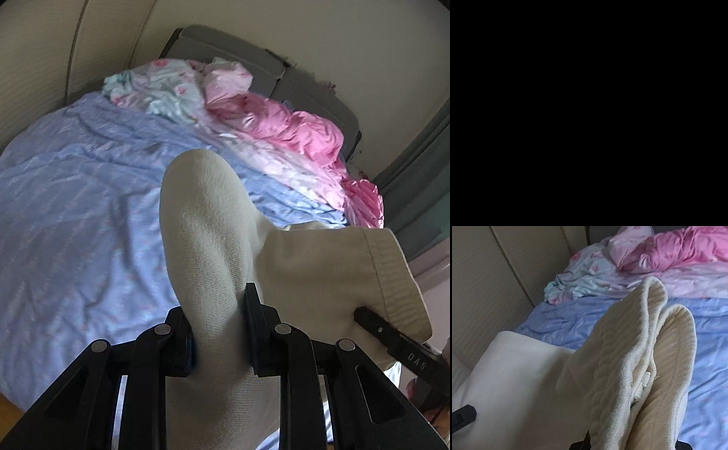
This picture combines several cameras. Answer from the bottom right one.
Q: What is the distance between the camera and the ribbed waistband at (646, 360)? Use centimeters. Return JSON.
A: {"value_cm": 7.8}
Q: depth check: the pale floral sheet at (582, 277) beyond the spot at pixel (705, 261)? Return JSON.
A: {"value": true}
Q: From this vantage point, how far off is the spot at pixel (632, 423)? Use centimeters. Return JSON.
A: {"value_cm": 6.9}
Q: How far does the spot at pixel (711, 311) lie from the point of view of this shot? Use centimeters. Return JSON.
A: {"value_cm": 50.8}
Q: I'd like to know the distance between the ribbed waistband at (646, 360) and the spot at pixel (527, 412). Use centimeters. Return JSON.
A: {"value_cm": 13.1}
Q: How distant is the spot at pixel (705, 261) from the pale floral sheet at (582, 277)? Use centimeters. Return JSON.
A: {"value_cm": 62.9}
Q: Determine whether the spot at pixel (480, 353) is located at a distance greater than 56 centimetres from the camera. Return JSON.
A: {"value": true}
